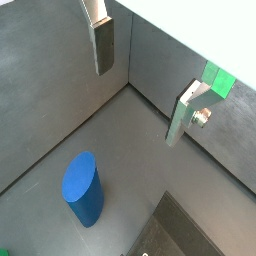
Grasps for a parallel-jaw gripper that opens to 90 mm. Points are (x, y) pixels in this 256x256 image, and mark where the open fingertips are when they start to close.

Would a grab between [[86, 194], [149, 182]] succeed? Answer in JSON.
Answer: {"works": false, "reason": "finger_hits_object"}

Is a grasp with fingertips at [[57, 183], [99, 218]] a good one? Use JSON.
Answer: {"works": true}

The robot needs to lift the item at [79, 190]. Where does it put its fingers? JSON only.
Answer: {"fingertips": [[52, 191], [116, 183]]}

